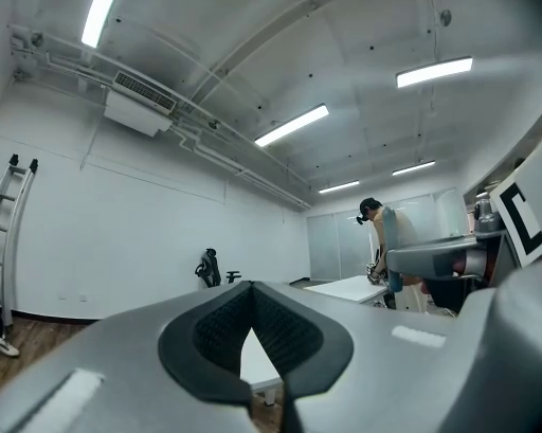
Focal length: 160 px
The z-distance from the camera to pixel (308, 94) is 464 centimetres.
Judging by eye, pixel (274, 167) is 847 centimetres from the camera.
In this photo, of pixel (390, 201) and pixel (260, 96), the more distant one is pixel (390, 201).
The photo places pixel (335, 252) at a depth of 1053 centimetres.
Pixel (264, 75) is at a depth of 385 centimetres.
